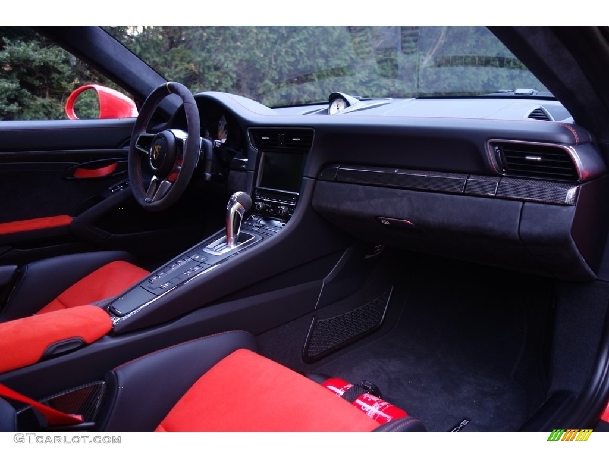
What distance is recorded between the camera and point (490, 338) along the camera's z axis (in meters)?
2.17

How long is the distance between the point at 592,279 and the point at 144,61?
2179mm

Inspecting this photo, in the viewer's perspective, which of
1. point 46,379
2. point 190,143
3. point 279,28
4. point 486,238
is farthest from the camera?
point 279,28

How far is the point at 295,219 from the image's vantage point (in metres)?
1.99

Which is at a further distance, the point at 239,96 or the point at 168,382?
the point at 239,96

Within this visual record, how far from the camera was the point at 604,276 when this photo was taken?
164 centimetres

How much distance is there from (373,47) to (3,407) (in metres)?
1.97

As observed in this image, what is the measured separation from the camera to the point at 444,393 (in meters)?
1.96

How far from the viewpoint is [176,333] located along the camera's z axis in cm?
163

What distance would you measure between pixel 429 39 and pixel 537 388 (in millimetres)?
1441

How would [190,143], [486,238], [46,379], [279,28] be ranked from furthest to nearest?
1. [279,28]
2. [190,143]
3. [486,238]
4. [46,379]

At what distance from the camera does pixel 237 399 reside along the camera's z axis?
1384 millimetres

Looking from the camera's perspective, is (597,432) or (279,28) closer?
(597,432)

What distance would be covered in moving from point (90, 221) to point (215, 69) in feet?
3.56

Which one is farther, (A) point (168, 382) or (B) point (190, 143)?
(B) point (190, 143)

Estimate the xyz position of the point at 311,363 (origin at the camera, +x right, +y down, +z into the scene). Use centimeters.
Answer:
(3, 55, 205)

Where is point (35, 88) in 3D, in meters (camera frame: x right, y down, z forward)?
(-1.39, -0.72, 2.58)

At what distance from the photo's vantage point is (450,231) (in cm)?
170

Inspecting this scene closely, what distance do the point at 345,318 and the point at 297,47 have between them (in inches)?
53.0

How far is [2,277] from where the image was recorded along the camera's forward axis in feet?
6.57

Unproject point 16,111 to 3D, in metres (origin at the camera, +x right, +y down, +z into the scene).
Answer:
(-1.43, -0.58, 2.50)

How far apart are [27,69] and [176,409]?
6.37 ft

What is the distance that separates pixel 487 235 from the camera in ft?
5.26
